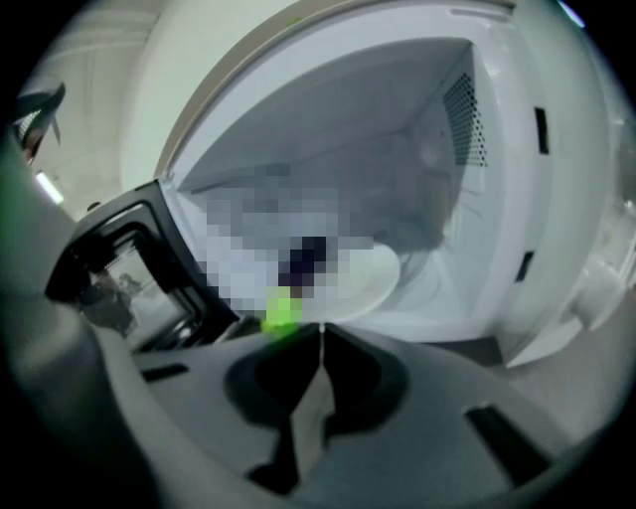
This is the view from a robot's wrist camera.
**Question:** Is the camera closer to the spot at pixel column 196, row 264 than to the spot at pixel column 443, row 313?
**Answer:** no

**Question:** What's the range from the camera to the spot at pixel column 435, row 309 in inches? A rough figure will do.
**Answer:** 4 inches

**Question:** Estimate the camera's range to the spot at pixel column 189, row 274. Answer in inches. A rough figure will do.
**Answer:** 6 inches

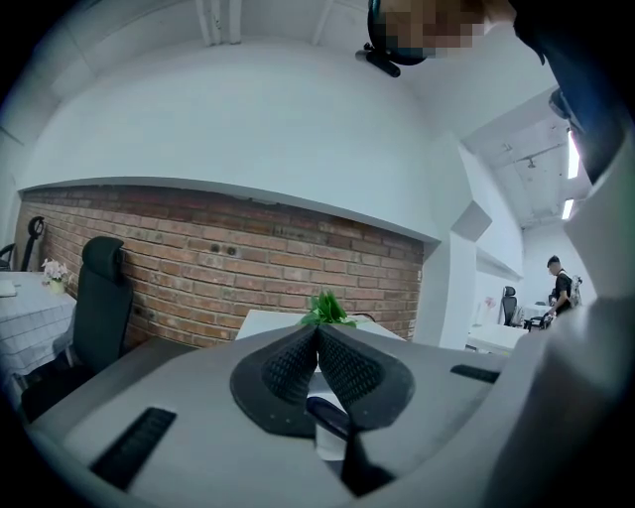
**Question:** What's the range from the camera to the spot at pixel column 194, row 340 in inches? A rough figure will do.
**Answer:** 19 inches

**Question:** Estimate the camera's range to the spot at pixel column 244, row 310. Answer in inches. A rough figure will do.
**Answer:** 22 inches

